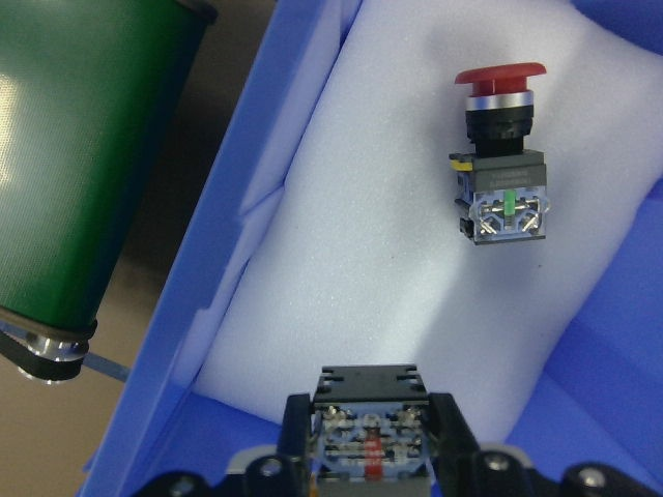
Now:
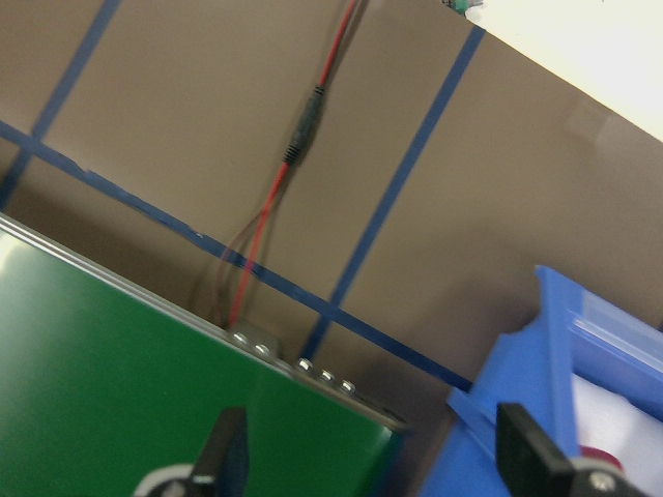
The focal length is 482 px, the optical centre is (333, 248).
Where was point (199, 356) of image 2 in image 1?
out of view
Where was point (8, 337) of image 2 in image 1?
out of view
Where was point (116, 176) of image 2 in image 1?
out of view
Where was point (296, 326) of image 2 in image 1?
out of view
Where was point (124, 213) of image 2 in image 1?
out of view
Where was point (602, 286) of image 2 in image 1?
out of view
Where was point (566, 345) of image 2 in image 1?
out of view
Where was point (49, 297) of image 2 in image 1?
out of view
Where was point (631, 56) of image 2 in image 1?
out of view
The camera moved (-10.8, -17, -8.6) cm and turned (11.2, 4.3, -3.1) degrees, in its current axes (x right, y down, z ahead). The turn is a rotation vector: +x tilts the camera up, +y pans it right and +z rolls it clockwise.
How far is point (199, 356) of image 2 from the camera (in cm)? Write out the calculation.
In image 1: out of view, so can't triangulate
Estimated depth ≈ 27.6 cm
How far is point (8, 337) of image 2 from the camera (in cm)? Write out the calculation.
In image 1: out of view, so can't triangulate
Estimated depth ≈ 26.7 cm
